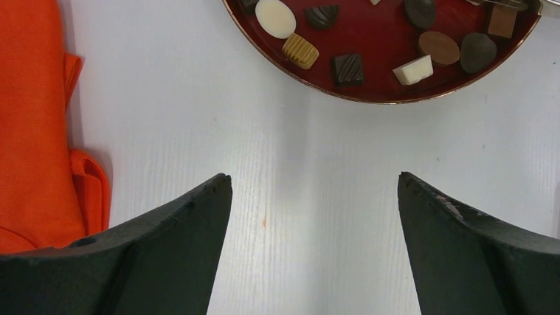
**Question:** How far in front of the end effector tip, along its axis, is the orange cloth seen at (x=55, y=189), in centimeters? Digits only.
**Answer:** 5.5

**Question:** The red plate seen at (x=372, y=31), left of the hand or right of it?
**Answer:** right

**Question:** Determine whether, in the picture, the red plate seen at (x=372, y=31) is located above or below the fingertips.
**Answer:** above

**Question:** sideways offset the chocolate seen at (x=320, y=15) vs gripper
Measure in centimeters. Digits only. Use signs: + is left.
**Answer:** -0.5

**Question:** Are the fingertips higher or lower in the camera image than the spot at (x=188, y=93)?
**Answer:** lower

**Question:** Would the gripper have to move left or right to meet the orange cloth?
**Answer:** left

